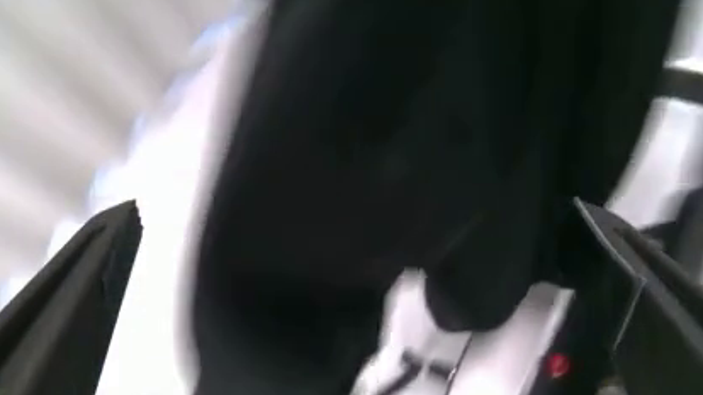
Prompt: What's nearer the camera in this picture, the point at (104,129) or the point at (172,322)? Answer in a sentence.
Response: Comparing the point at (104,129) and the point at (172,322), the smaller distance from the camera belongs to the point at (172,322).

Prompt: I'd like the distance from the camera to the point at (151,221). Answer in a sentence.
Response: The point at (151,221) sits 1.40 m from the camera.

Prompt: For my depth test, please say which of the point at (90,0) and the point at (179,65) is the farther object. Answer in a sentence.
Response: Looking at the point at (90,0) and the point at (179,65), the one further back is the point at (179,65).

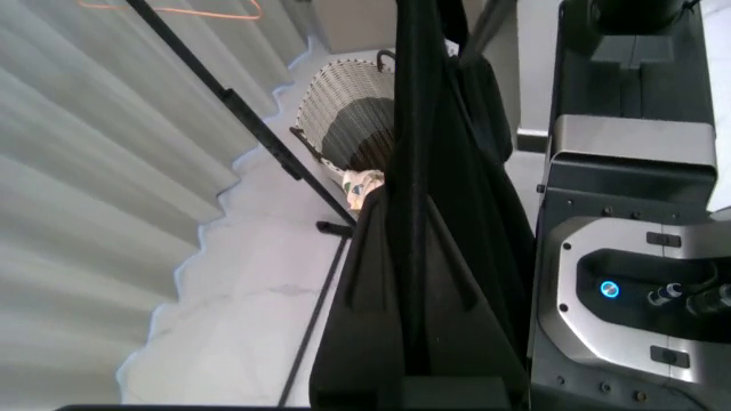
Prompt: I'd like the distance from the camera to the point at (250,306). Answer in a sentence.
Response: The point at (250,306) sits 1.35 m from the camera.

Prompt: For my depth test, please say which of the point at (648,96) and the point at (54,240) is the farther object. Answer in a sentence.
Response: Looking at the point at (648,96) and the point at (54,240), the one further back is the point at (54,240).

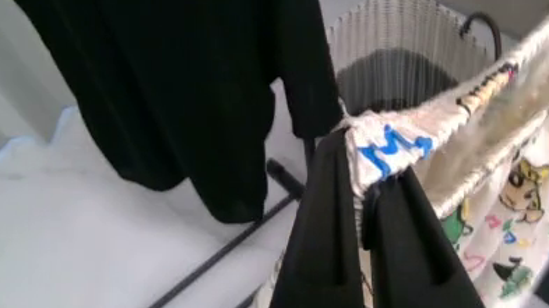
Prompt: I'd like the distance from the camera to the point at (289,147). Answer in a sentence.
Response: The point at (289,147) sits 1.32 m from the camera.

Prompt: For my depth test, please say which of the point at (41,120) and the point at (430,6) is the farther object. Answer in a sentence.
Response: Looking at the point at (41,120) and the point at (430,6), the one further back is the point at (41,120).

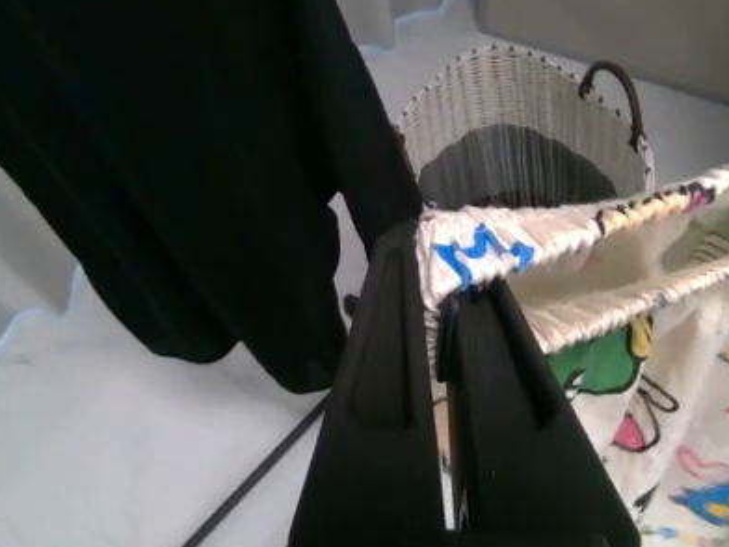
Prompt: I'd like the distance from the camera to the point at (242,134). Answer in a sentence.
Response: The point at (242,134) sits 0.46 m from the camera.

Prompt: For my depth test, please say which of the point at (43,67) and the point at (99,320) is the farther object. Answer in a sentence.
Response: Looking at the point at (43,67) and the point at (99,320), the one further back is the point at (99,320).

